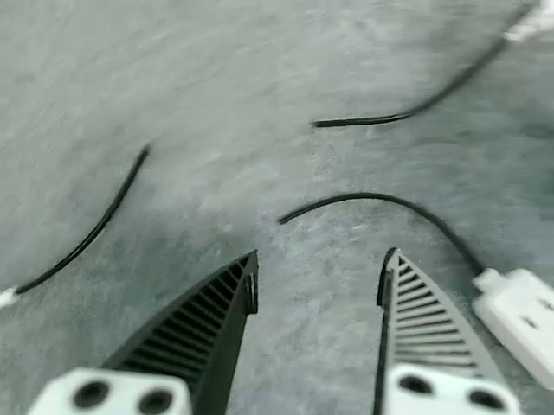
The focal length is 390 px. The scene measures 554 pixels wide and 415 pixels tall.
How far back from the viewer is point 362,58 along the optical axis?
252mm

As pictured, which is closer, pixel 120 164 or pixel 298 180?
pixel 298 180

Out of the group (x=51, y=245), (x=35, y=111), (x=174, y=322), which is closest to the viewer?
(x=174, y=322)

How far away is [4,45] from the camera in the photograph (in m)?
0.332

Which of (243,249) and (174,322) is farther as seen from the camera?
(243,249)

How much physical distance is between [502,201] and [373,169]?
0.224 ft

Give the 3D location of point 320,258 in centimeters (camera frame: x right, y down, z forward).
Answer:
(2.4, 2.8, 21.6)

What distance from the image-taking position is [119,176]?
26.3 cm

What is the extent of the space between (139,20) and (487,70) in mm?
251

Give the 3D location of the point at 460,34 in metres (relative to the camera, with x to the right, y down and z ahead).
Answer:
(0.114, -0.107, 0.243)

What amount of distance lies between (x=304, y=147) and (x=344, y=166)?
0.028 m

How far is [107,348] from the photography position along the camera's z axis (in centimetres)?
22.8

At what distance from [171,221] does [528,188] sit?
0.663 feet

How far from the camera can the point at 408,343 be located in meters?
0.083

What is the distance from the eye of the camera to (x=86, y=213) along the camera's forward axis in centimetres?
25.9

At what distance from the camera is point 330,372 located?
0.652ft

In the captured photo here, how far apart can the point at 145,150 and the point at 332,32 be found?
0.488ft

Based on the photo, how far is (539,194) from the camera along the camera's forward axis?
0.204m

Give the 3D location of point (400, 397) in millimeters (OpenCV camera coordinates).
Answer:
(22, 33, 69)

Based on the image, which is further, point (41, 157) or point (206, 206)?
point (41, 157)

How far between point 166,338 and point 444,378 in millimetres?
60

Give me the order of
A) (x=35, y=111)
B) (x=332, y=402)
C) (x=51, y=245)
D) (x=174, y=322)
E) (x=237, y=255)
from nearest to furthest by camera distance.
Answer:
(x=174, y=322)
(x=332, y=402)
(x=237, y=255)
(x=51, y=245)
(x=35, y=111)

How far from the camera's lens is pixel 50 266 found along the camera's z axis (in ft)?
0.830
